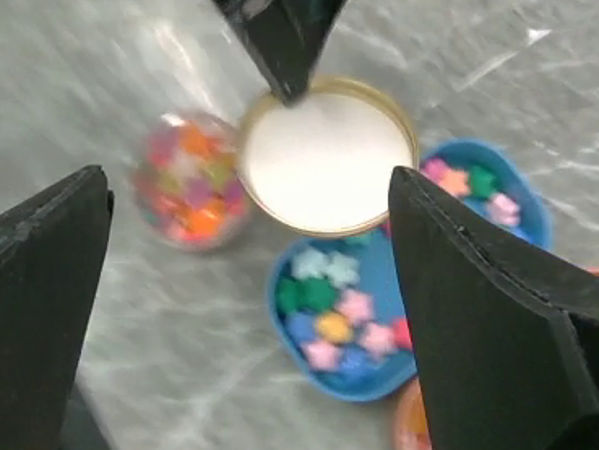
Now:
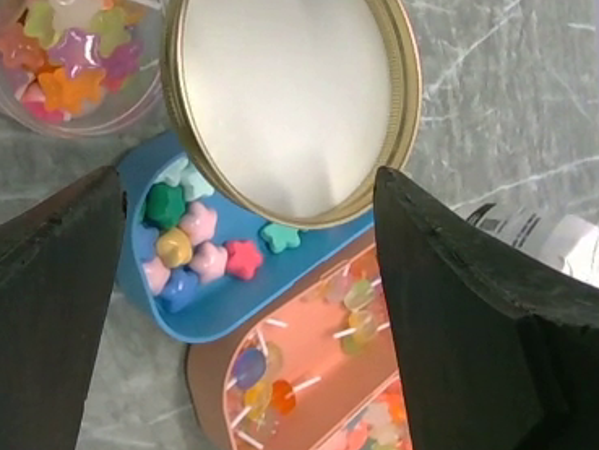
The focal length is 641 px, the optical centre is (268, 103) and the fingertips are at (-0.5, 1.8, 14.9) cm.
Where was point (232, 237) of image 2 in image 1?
[393, 316]
